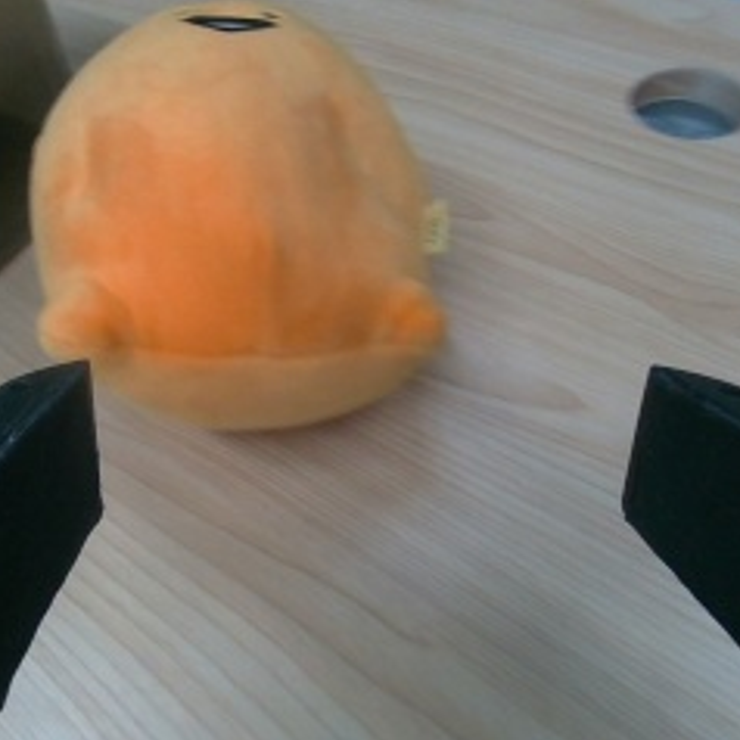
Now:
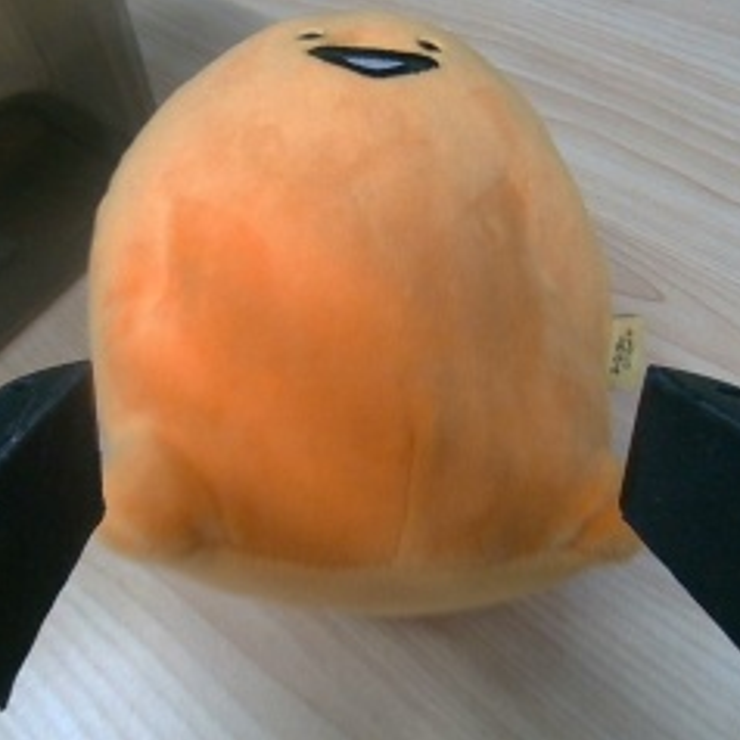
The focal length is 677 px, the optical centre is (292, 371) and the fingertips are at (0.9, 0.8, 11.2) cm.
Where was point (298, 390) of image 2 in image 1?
[179, 229]
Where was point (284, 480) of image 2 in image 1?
[174, 292]
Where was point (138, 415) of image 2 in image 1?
[70, 267]
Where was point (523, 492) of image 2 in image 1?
[346, 293]
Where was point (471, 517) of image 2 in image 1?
[308, 309]
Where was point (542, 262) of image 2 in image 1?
[360, 155]
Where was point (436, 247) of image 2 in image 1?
[270, 129]
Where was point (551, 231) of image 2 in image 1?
[367, 136]
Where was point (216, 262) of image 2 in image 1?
[119, 153]
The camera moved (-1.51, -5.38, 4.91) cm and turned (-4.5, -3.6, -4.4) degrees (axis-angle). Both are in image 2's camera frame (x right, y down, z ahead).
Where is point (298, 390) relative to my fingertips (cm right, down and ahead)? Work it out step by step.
Same point in image 1: (179, 229)
Lens distortion: small
With the camera's turn undone = (179, 229) rotated by (4.5, 3.6, 4.4) degrees = (234, 167)
Disparity in y = 167 - 390 = -223 px
Pixels from centre = 167 - 371 = -204 px
Depth = (focal length × move down - pixels from centre × move ahead) / disparity = (677 × (-5.38) - (-204) × 4.91) / (-223) = (-3642.26 - (-1001.64)) / (-223) = -2640.62 / (-223) = 11.8 cm
Right of the camera = (x - centre x) × depth / focal length = (298 - 292) × 11.8 / 677 = 0.1 cm
Down from the camera = (y - centre y) × depth / focal length = (390 - 371) × 11.8 / 677 = 0.3 cm
Offset = (right, down, depth) - fingertips = (0.1, 0.3, 11.8) - (0.9, 0.8, 11.2) = (-0.8, -0.5, 0.6) cm
Would the fingertips close on that exact spot? maybe
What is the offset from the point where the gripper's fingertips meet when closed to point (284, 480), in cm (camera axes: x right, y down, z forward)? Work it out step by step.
Same point in image 1: (174, 292)
Lens distortion: small
With the camera's turn undone = (174, 292) rotated by (4.5, 3.6, 4.4) degrees = (225, 231)
Disparity in y = 231 - 480 = -249 px
Pixels from centre = 231 - 371 = -140 px
Depth = (focal length × move down - pixels from centre × move ahead) / disparity = (677 × (-5.38) - (-140) × 4.91) / (-249) = (-3642.26 - (-687.4)) / (-249) = -2954.86 / (-249) = 11.9 cm
Right of the camera = (x - centre x) × depth / focal length = (284 - 292) × 11.9 / 677 = -0.1 cm
Down from the camera = (y - centre y) × depth / focal length = (480 - 371) × 11.9 / 677 = 1.9 cm
Offset = (right, down, depth) - fingertips = (-0.1, 1.9, 11.9) - (0.9, 0.8, 11.2) = (-1.0, 1.1, 0.7) cm
Would the fingertips close on that exact spot? maybe
